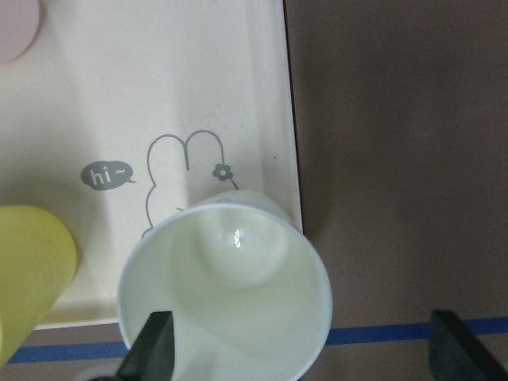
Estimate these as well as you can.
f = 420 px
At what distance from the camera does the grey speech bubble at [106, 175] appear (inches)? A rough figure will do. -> Roughly 9 in
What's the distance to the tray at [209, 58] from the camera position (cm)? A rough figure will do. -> Roughly 22 cm
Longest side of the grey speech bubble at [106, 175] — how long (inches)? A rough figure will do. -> Roughly 1 in
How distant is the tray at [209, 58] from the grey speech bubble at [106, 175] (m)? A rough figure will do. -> Roughly 0.08 m
